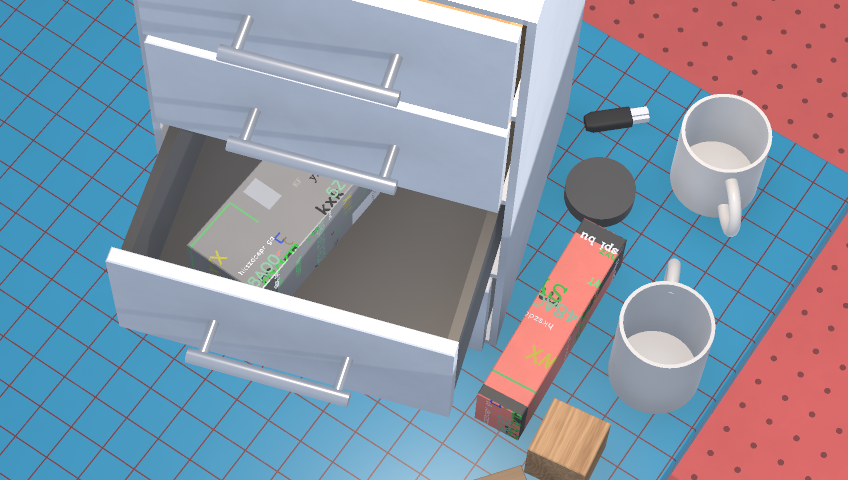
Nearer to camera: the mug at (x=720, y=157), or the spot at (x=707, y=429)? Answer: the mug at (x=720, y=157)
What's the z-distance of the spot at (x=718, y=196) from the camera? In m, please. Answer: about 1.89 metres
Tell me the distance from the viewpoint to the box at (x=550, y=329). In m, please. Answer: about 1.82 metres
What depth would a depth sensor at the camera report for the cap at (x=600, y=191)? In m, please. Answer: about 1.92 metres
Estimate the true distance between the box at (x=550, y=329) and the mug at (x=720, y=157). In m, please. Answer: about 0.24 metres
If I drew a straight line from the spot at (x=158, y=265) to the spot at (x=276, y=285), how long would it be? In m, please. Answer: about 0.10 metres
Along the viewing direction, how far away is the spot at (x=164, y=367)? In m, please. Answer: about 1.85 metres
